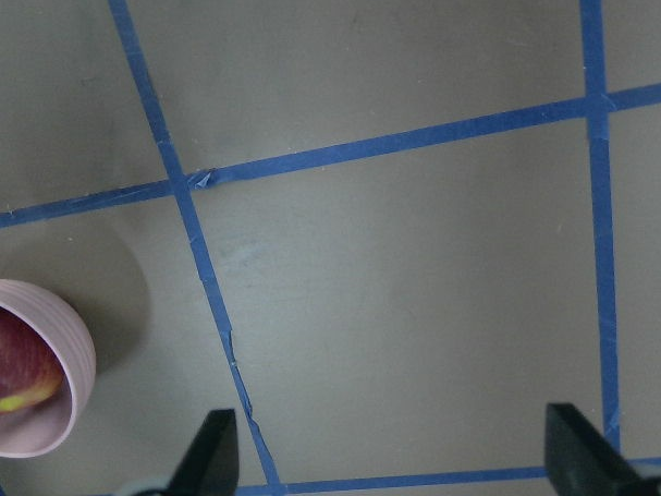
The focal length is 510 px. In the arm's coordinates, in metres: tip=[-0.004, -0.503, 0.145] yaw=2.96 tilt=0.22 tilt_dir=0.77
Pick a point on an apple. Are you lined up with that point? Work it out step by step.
Apple: at (33, 375)
Going straight down, the gripper lands at: (404, 264)
Offset right in the image ~ -0.216 m
Offset up in the image ~ -0.057 m
Image right, in the arm's axes = (cos(yaw), sin(yaw)) = (cos(2.96), sin(2.96)) = (-0.984, 0.181)
Image up, in the arm's axes = (-sin(yaw), cos(yaw)) = (-0.181, -0.984)
Move = offset right * image right + offset up * image up = -0.216 * (-0.984, 0.181) + (-0.057) * (-0.181, -0.984) = (0.223, 0.017) m
Goal = tip + move = (-0.004, -0.503) + (0.223, 0.017) = (0.219, -0.486) m
Length of the move = sqrt(0.223**2 + 0.017**2) = 0.224 m
Lined up (within 0.02 m)? 0.224 >= 0.02, so no
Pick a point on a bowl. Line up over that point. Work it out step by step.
Bowl: at (33, 431)
Going straight down, the gripper lands at: (404, 264)
Offset right in the image ~ -0.241 m
Offset up in the image ~ -0.109 m
Image right, in the arm's axes = (cos(yaw), sin(yaw)) = (cos(2.96), sin(2.96)) = (-0.984, 0.181)
Image up, in the arm's axes = (-sin(yaw), cos(yaw)) = (-0.181, -0.984)
Move = offset right * image right + offset up * image up = -0.241 * (-0.984, 0.181) + (-0.109) * (-0.181, -0.984) = (0.257, 0.064) m
Goal = tip + move = (-0.004, -0.503) + (0.257, 0.064) = (0.253, -0.439) m
Length of the move = sqrt(0.257**2 + 0.064**2) = 0.265 m
Lined up before moving (within 0.02 m)? 0.265 >= 0.02, so no
